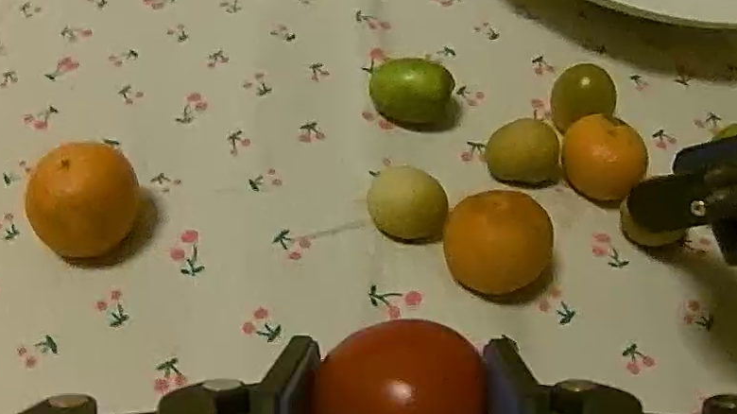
1. Suppose you trimmed away the right half of the picture. Would most of the orange seen at column 497, row 237 remain?
no
2. With scissors working down from the picture's top, which of the red tomato seen at column 398, row 400 or the pale yellow fruit seen at column 408, row 203 do they reach first?
the pale yellow fruit
